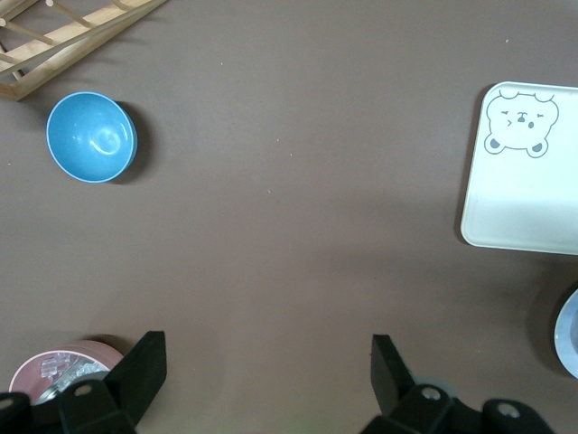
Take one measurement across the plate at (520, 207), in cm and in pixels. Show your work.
True size ≈ 26.9 cm
Opposite edges: (518, 248), (532, 84)
Size in the image = √((532 - 518)² + (248 - 84)²) = 165 px
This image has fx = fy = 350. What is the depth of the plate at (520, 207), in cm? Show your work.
Depth = focal length · true size / size in the image = 350 · 26.9 / 165 = 57.1 cm
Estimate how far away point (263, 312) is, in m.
0.628
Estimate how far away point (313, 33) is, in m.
0.545
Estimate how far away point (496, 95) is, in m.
0.555
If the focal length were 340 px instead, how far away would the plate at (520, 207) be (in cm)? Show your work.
Depth = focal length · true size / size in the image = 340 · 26.9 / 165 = 55.4 cm
